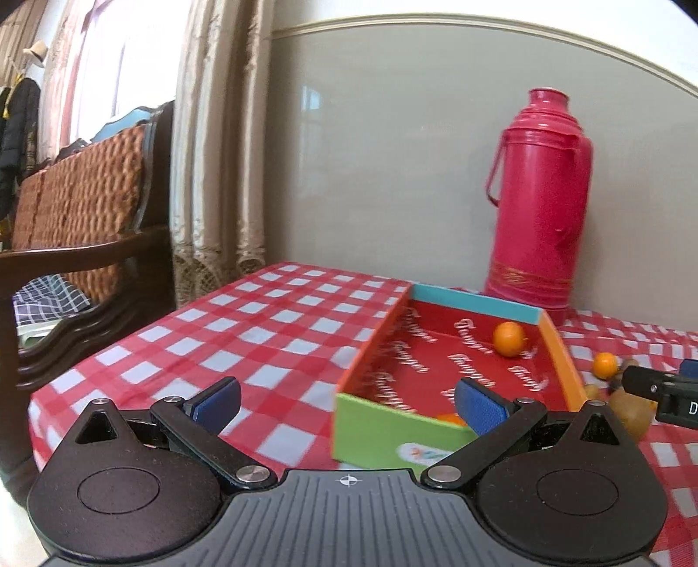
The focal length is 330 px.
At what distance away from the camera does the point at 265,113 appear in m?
0.578

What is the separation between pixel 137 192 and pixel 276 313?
21.10 inches

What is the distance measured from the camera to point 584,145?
294 millimetres

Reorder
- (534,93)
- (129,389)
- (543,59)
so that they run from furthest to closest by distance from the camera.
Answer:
1. (543,59)
2. (534,93)
3. (129,389)

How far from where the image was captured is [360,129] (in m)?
0.581

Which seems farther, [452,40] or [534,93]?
[452,40]

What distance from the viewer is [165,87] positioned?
0.818 m

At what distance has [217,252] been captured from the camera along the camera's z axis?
0.622m

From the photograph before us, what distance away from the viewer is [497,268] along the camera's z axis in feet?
1.507

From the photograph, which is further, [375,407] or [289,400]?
[289,400]

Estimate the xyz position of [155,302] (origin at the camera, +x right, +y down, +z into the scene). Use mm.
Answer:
(-461, 1, 678)

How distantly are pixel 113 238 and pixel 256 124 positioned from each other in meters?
0.403

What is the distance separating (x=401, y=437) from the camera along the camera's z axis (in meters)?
0.172

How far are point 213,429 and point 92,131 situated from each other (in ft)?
5.677

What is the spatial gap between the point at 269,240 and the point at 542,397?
2.078 feet

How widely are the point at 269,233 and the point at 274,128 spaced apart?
0.803ft

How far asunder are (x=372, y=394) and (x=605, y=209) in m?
0.560

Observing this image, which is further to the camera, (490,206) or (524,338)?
(490,206)

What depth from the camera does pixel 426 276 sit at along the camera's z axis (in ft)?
2.046

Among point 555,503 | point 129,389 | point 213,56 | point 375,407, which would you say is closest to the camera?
point 555,503

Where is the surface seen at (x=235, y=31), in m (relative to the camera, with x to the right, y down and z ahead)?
(-0.238, -0.569, 0.478)

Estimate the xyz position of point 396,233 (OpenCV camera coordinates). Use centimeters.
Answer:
(9.3, -13.3, 62.0)

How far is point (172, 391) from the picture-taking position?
0.815ft
